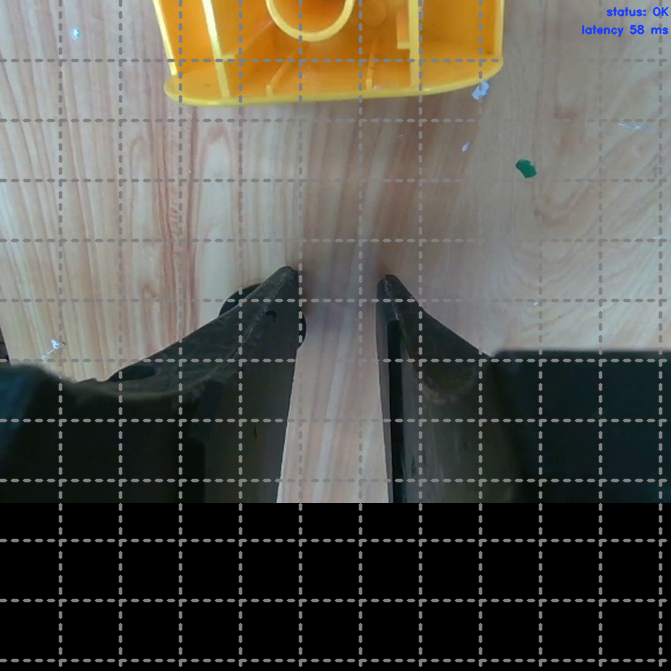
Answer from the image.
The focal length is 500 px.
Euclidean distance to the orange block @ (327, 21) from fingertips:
9 cm
